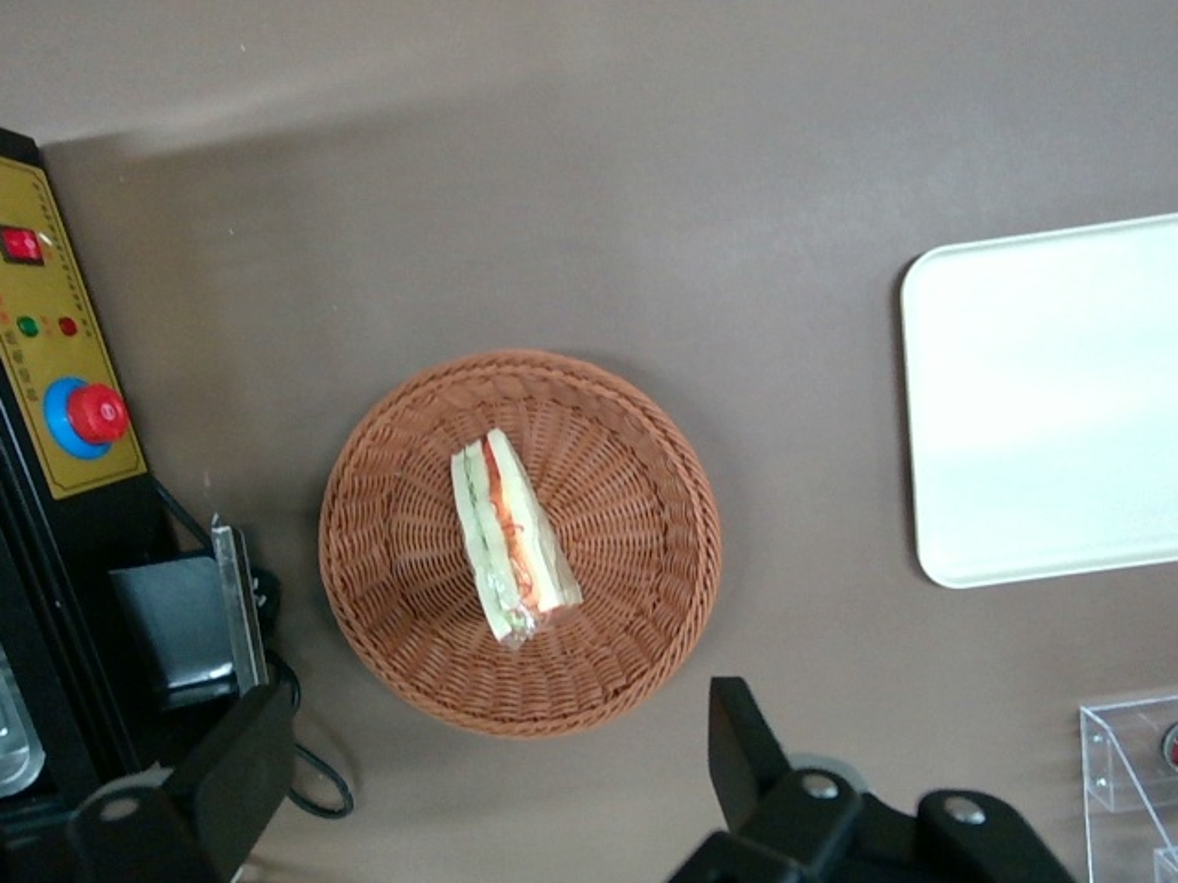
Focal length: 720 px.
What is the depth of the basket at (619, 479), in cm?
52.6
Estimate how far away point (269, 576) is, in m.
0.576
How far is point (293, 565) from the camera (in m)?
0.584
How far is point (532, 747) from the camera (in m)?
0.612
